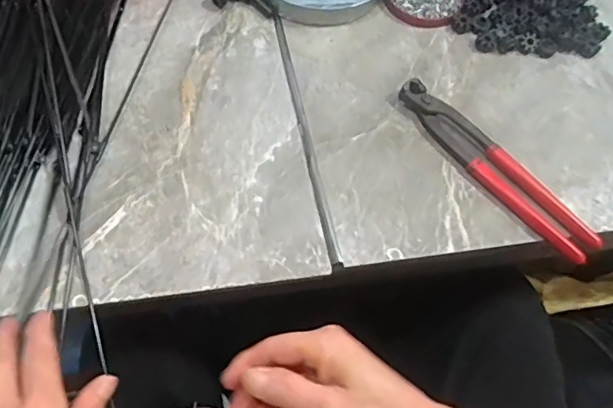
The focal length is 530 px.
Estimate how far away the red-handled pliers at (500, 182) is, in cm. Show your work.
Opposite edges: (401, 87), (586, 250)
True span parallel to the image plane ≈ 21.1 cm
Span in pixels = √((586 − 401)² + (250 − 87)²) = 247 px
Distance = focal length × true span ÷ span in pixels = 530 × 21.1 ÷ 247 = 45.3 cm
